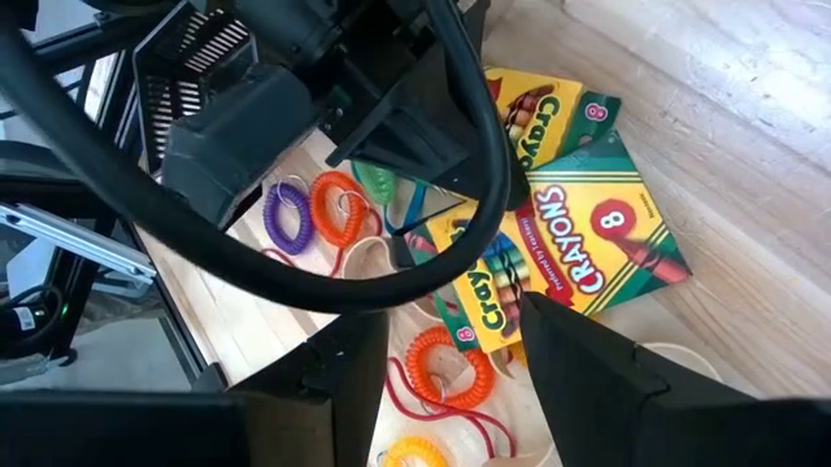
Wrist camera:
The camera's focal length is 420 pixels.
**Question:** Does moving the purple coil near x=292, y=245 leftward, as the camera sees it, eat into the gap between it and the orange coil near x=434, y=337?
**Answer:** No

**Question:** Picture this frame reflected across its vertical center line. On which side of the purple coil near x=292, y=245, left or right, does the orange coil near x=434, y=337 land?
**Answer:** Left

